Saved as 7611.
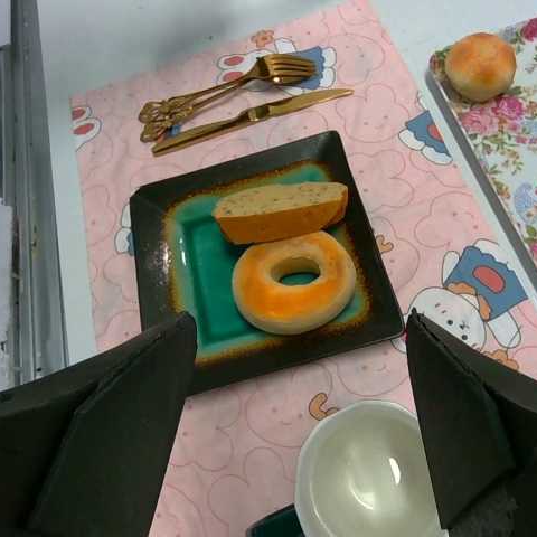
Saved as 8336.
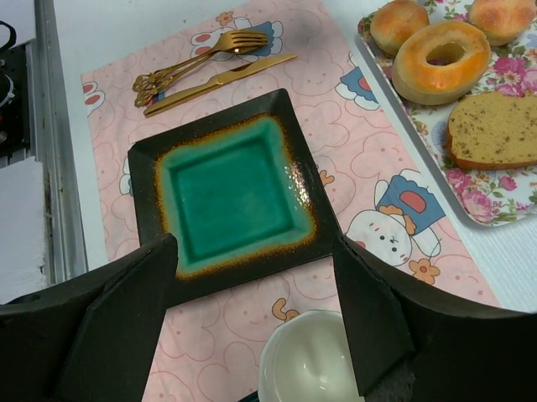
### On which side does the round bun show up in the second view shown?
right

